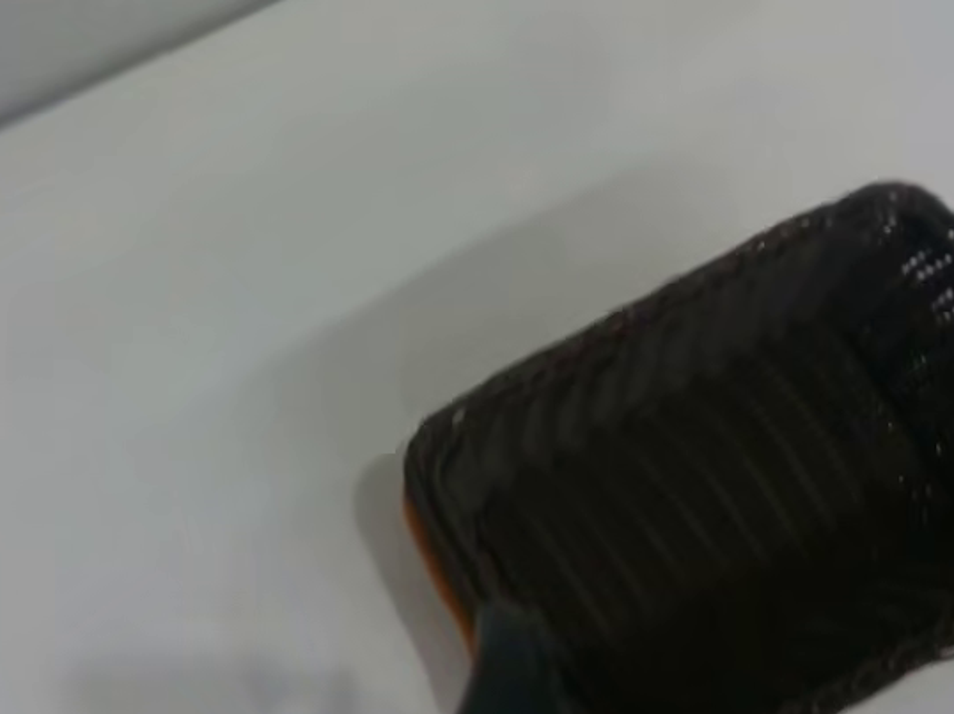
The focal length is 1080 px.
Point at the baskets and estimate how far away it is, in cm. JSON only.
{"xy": [697, 530], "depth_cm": 57.0}
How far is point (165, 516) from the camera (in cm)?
58.9
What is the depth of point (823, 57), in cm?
71.5
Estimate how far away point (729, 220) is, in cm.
67.8
